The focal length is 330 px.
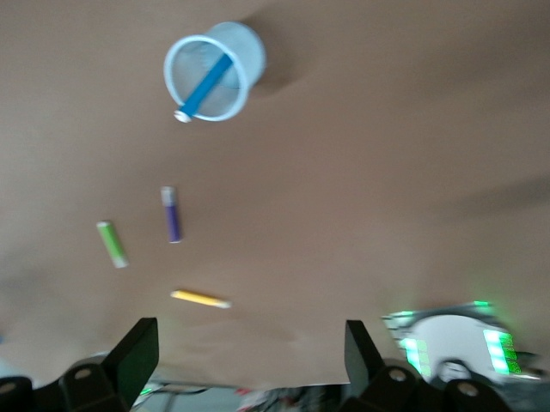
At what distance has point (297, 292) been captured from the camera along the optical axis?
2.285ft

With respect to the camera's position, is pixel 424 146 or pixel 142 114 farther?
pixel 142 114

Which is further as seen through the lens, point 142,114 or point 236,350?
point 236,350

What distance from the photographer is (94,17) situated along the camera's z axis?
16.95 inches

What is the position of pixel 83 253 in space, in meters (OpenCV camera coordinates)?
(-0.452, 0.108, 0.771)

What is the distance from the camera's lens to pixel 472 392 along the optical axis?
0.094 metres

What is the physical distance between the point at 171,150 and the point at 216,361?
2.298 feet

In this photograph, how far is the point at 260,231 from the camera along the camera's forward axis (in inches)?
23.93

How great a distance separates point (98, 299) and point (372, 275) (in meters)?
0.726

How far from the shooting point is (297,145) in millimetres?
486

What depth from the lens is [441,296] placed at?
61.8 centimetres

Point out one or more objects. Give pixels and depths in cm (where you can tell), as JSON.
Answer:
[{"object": "cup", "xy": [219, 47]}, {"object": "marker", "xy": [207, 84], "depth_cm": 37.7}]

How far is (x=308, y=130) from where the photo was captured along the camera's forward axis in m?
0.468

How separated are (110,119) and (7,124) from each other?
212 mm

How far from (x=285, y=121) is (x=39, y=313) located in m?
1.041

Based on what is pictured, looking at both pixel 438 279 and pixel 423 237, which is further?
pixel 438 279

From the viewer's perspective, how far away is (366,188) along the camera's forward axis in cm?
50.7

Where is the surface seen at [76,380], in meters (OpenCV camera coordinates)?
(-0.062, 0.054, 0.102)
